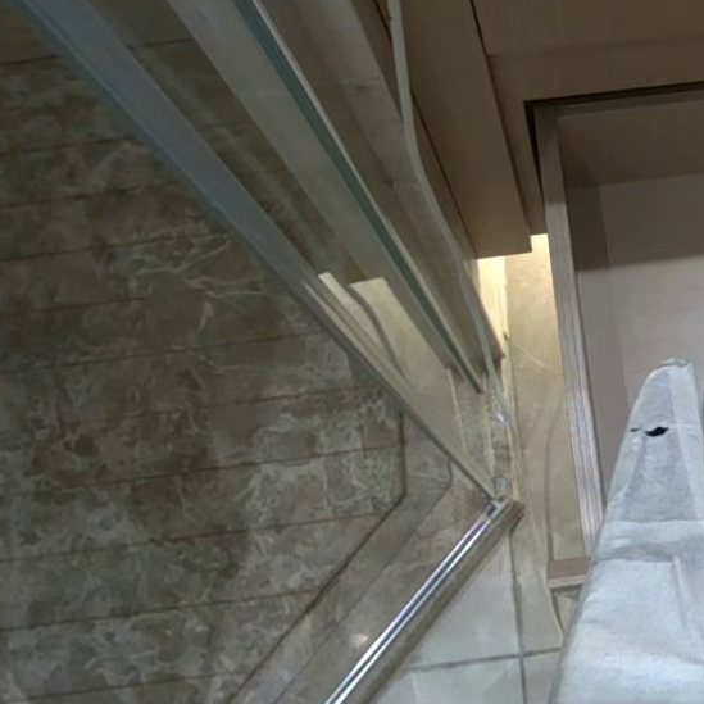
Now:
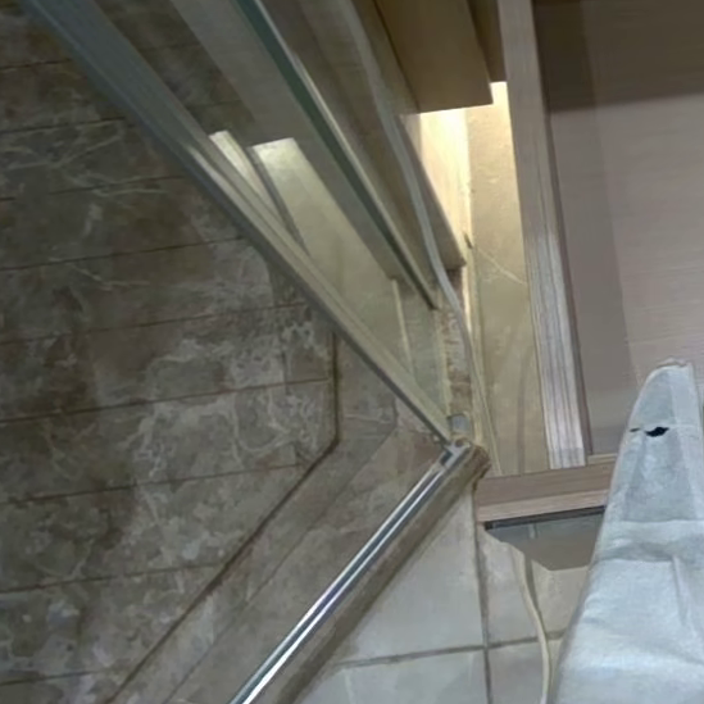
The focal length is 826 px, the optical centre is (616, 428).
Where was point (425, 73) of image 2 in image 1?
[482, 232]
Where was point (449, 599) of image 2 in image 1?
[493, 618]
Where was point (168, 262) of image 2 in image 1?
[268, 350]
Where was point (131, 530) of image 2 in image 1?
[246, 564]
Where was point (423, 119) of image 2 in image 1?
[480, 262]
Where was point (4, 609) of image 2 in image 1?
[150, 625]
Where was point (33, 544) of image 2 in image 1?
[171, 574]
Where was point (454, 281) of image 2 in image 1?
[497, 370]
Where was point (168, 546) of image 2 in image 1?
[275, 577]
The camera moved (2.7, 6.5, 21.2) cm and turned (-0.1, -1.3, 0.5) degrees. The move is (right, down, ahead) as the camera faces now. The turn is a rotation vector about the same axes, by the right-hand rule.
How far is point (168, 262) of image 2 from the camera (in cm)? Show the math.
In image 1: (268, 350)
Lens distortion: small
Without the rotation = (268, 350) rotated by (0.1, 1.3, -0.5) degrees = (289, 352)
Shift in x = 289 − 168 = 121 px
Pixels from centre = 289 − 616 = -327 px
Depth = (focal length × move right − pixels from centre × move ahead) ÷ shift = (826 × 2.7 − (-327) × 21.2) ÷ 121 = (2230.2 − (-6932.4)) ÷ 121 = 9162.6 ÷ 121 = 75.7 cm
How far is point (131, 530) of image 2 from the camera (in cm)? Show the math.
In image 1: (246, 564)
Lens distortion: small
Without the rotation = (246, 564) rotated by (0.1, 1.3, -0.5) degrees = (270, 564)
Shift in x = 270 − 131 = 139 px
Pixels from centre = 270 − 616 = -346 px
Depth = (focal length × move right − pixels from centre × move ahead) ÷ shift = (826 × 2.7 − (-346) × 21.2) ÷ 139 = (2230.2 − (-7335.2)) ÷ 139 = 9565.4 ÷ 139 = 68.8 cm
